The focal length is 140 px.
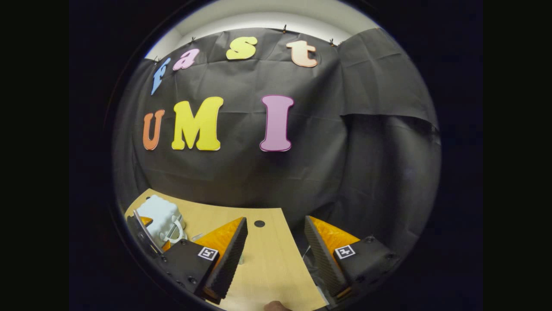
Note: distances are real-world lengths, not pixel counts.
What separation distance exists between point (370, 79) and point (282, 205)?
3.492ft

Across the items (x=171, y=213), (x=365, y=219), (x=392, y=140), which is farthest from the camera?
(x=365, y=219)

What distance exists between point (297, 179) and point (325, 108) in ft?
1.708

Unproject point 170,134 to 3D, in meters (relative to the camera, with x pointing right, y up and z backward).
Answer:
(-0.645, 0.161, -0.623)

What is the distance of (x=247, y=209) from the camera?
74.1 cm

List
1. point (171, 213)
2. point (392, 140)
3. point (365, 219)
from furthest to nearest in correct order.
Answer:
point (365, 219)
point (392, 140)
point (171, 213)

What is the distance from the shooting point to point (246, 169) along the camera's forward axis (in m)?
0.706

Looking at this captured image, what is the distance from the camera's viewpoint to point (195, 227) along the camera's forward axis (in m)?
0.488

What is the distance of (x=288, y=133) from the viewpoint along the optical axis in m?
0.705

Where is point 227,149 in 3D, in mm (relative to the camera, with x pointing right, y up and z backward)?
(-258, 50, -670)

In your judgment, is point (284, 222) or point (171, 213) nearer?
point (171, 213)

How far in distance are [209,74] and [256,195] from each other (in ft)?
2.882

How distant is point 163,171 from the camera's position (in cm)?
64.8

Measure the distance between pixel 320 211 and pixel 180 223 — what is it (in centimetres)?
84.9

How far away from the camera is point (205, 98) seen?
2.034 ft

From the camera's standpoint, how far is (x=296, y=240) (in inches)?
33.94

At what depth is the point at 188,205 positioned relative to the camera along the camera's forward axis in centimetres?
67.1

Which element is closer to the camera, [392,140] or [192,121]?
[392,140]

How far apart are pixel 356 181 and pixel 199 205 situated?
1.000 metres

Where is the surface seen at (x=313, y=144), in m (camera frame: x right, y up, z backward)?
(0.207, 0.087, -0.768)

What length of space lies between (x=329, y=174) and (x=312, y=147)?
22.7 cm

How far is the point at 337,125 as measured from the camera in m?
0.789
